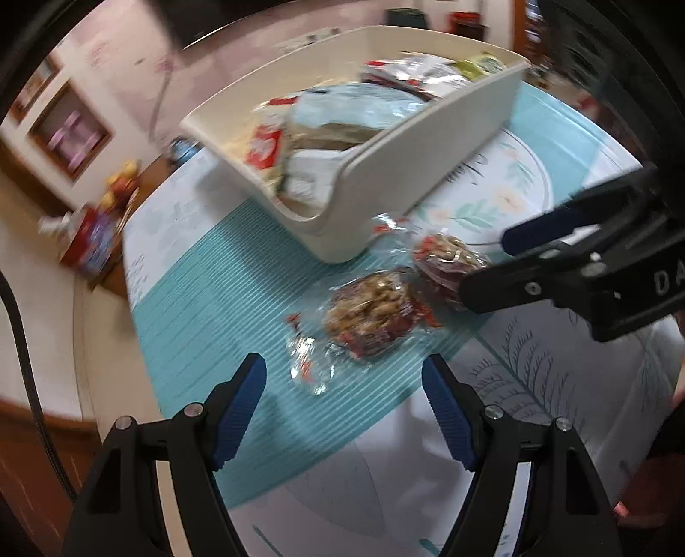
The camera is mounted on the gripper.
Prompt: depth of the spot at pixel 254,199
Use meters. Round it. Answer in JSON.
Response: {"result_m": 0.22}

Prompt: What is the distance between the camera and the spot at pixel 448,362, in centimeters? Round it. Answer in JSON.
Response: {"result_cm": 14}

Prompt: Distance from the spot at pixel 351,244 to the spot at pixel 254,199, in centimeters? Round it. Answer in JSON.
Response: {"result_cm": 12}

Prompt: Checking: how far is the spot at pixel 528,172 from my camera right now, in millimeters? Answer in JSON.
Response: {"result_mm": 171}

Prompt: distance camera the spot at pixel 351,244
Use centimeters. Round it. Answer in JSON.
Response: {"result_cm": 16}

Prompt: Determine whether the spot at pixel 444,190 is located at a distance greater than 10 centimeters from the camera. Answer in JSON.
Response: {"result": true}

